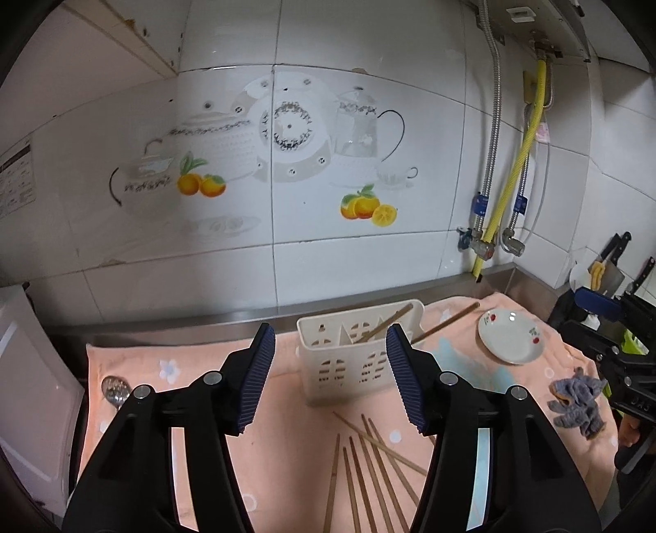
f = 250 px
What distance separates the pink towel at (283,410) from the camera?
The pink towel at (283,410) sits about 13.6in away.
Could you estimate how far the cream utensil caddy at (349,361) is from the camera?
I'd say 12.4in.
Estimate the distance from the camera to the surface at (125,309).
12.3in or so.
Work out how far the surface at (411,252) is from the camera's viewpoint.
I'd say 17.7in.
